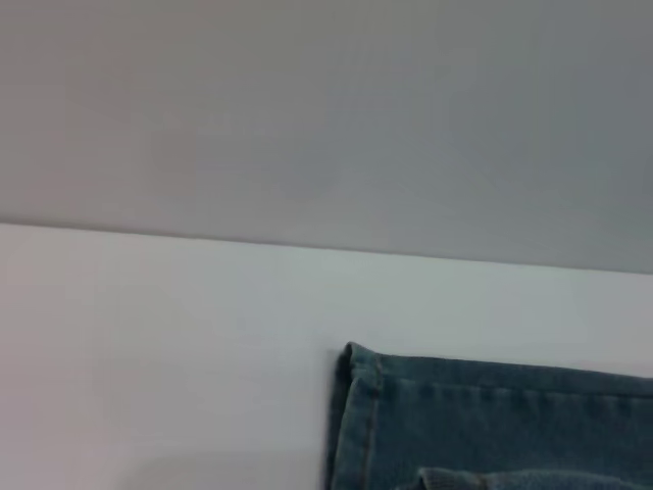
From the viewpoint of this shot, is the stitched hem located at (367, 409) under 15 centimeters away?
No
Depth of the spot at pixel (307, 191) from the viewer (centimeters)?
37.4
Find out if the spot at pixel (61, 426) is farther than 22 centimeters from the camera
Yes
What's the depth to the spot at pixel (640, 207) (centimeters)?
39.8
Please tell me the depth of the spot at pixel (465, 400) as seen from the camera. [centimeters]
35.1
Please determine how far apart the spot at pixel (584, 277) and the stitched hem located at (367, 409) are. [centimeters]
20.2
